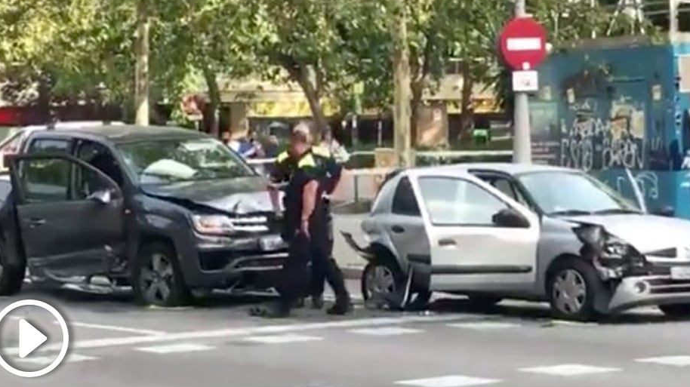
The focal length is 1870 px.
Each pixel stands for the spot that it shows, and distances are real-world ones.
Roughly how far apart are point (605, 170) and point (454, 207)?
7.99m

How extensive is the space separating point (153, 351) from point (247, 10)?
12.0 meters

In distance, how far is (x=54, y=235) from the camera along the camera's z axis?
20.2 metres

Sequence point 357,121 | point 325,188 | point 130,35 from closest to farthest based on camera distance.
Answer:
1. point 325,188
2. point 130,35
3. point 357,121

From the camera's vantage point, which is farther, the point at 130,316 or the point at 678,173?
the point at 678,173

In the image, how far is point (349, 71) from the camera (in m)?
38.5

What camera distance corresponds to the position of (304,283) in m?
18.1

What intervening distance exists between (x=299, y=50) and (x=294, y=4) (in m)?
1.88

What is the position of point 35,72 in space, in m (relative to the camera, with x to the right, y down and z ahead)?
(-9.00, -3.52, 54.39)

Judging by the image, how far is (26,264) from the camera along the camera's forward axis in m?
20.9

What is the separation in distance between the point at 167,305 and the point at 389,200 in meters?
2.53

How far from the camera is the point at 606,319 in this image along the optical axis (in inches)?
681

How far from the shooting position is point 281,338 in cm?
1639

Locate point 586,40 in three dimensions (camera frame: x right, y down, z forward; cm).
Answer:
(346, -219, 2675)

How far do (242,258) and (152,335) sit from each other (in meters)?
2.41

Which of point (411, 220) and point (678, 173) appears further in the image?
point (678, 173)

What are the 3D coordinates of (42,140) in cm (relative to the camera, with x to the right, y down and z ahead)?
(-340, -59, 2099)

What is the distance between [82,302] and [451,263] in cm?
465

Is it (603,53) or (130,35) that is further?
(130,35)

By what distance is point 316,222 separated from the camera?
1789 cm

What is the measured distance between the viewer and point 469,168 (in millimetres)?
18501

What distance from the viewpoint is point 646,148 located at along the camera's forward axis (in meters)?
25.1

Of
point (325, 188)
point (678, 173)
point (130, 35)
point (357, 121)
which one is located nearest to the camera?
point (325, 188)
